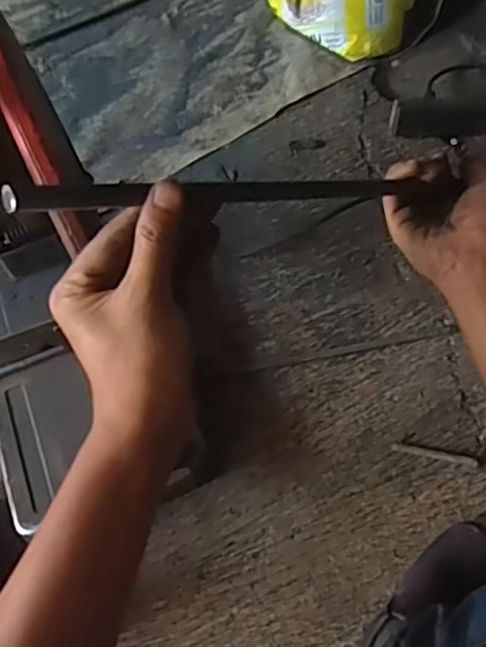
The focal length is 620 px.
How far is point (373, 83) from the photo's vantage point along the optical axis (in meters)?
1.277

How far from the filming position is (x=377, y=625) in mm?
670

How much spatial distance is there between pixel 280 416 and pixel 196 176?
509mm

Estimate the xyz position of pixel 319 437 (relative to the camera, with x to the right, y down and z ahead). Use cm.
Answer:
(10.8, 16.2, 86.4)

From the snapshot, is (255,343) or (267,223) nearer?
(255,343)

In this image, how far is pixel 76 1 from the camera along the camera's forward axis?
147.9cm

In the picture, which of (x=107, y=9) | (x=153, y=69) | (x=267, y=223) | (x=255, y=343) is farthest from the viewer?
(x=107, y=9)

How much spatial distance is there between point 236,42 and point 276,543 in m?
1.059

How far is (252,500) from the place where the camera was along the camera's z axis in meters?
0.826

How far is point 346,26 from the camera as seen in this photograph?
1288mm

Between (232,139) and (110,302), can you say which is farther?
(232,139)

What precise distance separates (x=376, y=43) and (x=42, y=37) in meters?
0.745

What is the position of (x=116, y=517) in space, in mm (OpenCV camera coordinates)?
(-61, 94, 298)

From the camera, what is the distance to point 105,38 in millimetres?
1410

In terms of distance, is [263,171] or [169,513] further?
[263,171]

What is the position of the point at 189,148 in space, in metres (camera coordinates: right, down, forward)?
(-0.100, -0.333, 1.190)

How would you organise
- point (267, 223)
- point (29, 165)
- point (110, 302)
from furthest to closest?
point (267, 223)
point (29, 165)
point (110, 302)

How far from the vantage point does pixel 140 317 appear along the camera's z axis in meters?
0.306

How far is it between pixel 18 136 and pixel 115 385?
0.327m

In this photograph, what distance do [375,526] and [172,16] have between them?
120.2 centimetres

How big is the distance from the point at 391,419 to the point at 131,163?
26.92 inches

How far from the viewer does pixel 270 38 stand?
53.39 inches

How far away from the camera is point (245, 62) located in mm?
1321
